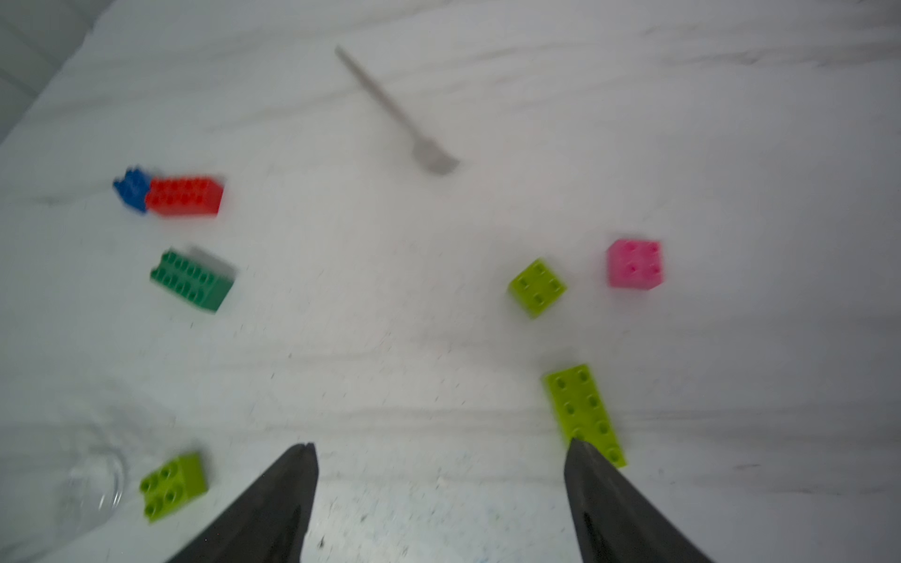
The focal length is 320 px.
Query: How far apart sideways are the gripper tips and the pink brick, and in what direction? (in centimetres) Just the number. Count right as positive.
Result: +14.9
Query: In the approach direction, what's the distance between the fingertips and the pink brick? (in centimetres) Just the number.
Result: 16.5
